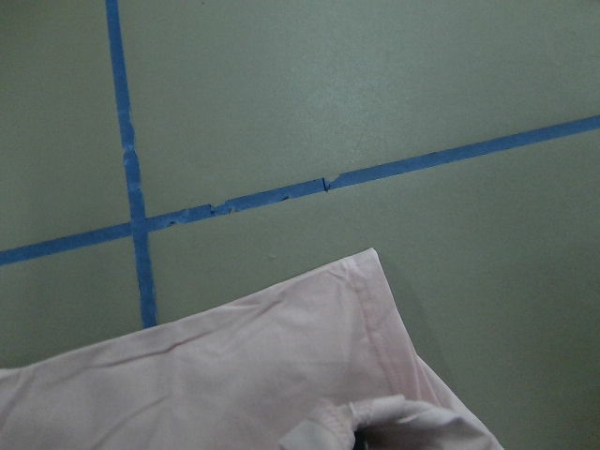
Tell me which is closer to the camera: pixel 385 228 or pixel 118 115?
pixel 385 228

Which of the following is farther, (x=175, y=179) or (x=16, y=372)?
(x=175, y=179)

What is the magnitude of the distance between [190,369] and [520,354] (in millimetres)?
190

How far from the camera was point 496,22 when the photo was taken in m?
0.345

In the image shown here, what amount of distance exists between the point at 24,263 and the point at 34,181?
0.195ft

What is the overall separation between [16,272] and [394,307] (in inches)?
9.25

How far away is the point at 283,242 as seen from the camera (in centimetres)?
27.7

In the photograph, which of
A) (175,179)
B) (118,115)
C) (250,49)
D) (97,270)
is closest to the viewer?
(97,270)

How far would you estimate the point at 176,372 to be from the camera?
246 mm

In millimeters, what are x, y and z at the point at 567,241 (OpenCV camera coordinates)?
(170, 11, 275)

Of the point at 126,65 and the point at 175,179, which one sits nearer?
the point at 175,179

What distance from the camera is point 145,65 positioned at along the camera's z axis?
13.16 inches

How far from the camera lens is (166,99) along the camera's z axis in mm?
321

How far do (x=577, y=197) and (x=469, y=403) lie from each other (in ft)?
0.509

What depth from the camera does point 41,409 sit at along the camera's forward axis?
0.787 feet

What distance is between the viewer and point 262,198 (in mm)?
290

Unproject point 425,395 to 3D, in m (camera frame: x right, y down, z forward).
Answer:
(0.069, 0.095, 0.240)

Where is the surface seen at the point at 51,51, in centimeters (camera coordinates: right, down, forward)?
(-19.7, -13.6, 34.1)

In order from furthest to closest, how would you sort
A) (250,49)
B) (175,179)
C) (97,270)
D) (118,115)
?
(250,49) → (118,115) → (175,179) → (97,270)

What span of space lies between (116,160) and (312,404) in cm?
20.7

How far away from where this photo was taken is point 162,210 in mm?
287

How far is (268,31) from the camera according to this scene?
0.345 meters

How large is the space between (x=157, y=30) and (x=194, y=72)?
0.178 feet
